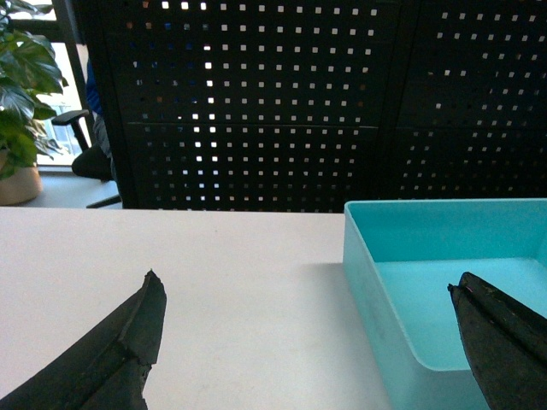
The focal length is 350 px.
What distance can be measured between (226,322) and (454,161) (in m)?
0.722

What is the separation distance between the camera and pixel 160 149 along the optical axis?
0.800m

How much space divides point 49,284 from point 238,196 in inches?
19.08

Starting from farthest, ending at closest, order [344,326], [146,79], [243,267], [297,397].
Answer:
[146,79] > [243,267] > [344,326] > [297,397]

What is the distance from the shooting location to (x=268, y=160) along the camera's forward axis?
0.827m

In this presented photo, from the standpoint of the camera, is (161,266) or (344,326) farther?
(161,266)

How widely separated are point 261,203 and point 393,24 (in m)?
0.490

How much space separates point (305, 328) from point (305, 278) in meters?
0.081

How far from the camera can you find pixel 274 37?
2.262ft

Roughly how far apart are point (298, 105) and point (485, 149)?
0.479 meters

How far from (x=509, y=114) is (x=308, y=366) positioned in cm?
78.4

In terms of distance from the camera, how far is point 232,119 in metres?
0.772

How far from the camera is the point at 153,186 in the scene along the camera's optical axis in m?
0.844

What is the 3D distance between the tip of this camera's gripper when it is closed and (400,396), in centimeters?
25.3

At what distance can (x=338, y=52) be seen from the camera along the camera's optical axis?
0.713 metres

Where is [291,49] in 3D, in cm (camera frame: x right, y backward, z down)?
(2.0, -70.3, -33.5)

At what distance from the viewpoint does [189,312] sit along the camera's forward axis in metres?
0.410

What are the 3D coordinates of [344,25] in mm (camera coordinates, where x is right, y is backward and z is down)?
(123, -685, -374)

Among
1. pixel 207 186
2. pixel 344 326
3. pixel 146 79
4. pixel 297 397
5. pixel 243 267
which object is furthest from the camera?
pixel 207 186

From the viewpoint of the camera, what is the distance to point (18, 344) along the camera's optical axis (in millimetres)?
370

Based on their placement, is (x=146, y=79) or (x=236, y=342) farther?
(x=146, y=79)

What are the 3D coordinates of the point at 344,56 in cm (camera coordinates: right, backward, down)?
(13.1, -71.7, -32.5)

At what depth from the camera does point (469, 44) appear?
72.0 cm

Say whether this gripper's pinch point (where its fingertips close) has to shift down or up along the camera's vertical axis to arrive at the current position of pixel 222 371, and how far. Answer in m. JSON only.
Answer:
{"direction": "down", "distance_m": 0.138}

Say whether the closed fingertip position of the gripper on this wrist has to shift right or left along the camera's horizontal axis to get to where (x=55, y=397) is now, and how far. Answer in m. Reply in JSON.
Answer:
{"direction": "left", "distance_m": 0.050}

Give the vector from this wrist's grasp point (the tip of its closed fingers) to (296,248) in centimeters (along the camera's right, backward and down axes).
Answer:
(1.3, -41.9, 3.0)

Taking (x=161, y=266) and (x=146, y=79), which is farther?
(x=146, y=79)
